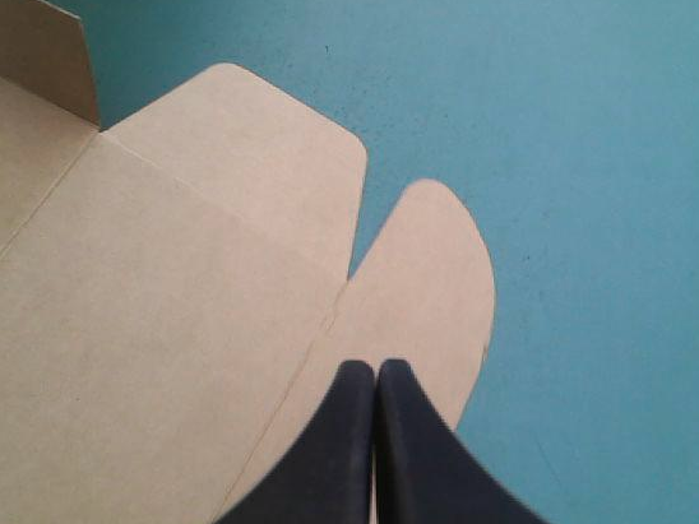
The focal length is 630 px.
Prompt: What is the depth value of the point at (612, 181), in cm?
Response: About 47.9 cm

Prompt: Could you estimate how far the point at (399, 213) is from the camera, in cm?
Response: About 44.0 cm

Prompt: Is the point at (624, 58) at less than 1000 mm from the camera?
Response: Yes

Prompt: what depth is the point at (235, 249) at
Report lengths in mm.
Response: About 399 mm

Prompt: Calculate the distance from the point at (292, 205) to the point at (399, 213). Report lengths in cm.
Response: About 7.6 cm

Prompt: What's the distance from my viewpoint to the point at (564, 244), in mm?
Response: About 452 mm

